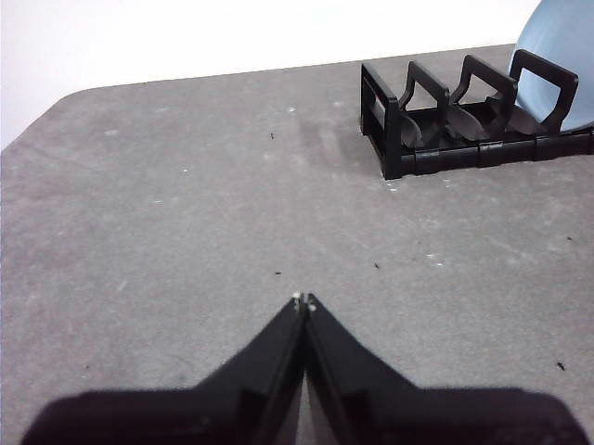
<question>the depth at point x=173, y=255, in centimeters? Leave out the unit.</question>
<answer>33.9</answer>
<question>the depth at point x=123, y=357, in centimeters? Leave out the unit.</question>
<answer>26.3</answer>
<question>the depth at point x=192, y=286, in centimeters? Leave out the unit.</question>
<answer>30.9</answer>
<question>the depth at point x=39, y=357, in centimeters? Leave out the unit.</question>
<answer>26.8</answer>
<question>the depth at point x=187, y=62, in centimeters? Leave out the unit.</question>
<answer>72.3</answer>
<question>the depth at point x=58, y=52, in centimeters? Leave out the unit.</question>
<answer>69.0</answer>
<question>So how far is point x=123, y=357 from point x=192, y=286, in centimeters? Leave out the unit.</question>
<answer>6.6</answer>
